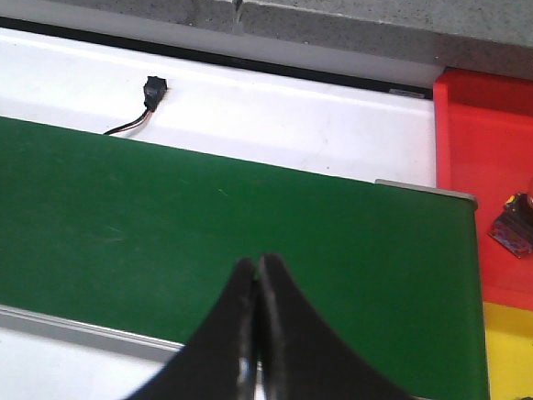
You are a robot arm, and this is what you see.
- What side-to-side motion aligns the claw with the yellow tray near (516, 333) in metres? Roughly is fine. Count right as positive.
= +0.20
- Does the TCP fall short of the yellow tray near (516, 333) after 0.3 metres along its heading? Answer yes or no.
= no
- Compute the up-down displacement of the yellow tray near (516, 333) from the gripper's pointing axis in the gripper's frame. In metres, please. Roughly is fine. Positive means up.
= -0.18
